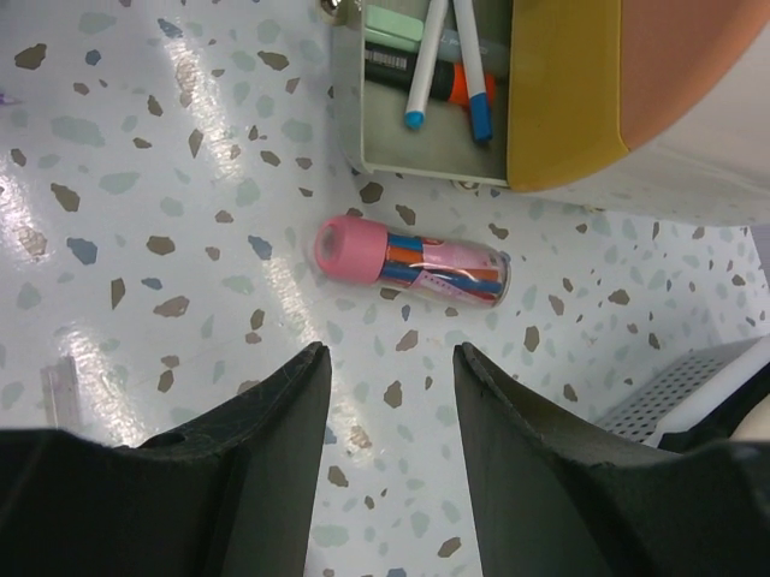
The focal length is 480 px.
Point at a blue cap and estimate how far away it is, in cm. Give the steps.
Location: (479, 105)
Opposite edges: (478, 94), (483, 141)
Span in pixels = √((483 - 478)² + (141 - 94)²) = 47 px
Physical span ≈ 3.3 cm
Depth = focal length · physical span / span in pixels = 480 · 3.3 / 47 = 33.7 cm
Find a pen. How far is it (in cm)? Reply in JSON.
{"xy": [426, 63], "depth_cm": 31.0}
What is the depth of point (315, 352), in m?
0.132
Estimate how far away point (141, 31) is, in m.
0.293
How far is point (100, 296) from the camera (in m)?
0.282
